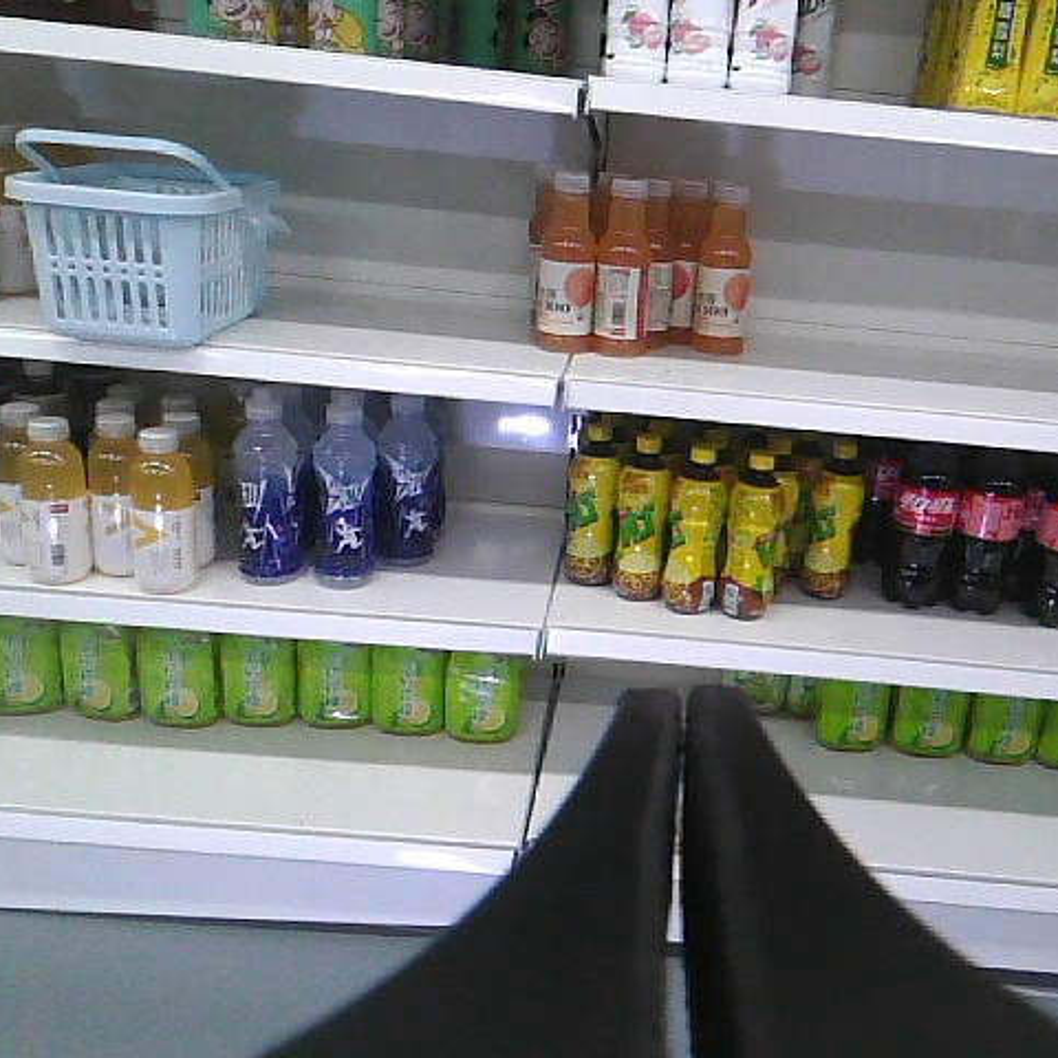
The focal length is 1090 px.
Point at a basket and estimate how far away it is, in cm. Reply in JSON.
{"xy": [148, 252], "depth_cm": 106.0}
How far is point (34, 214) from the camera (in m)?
1.046
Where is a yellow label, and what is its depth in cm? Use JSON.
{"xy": [594, 474], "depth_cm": 131.5}
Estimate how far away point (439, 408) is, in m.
1.509
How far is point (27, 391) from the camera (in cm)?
130.6
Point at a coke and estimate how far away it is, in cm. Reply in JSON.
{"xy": [918, 534], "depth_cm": 136.5}
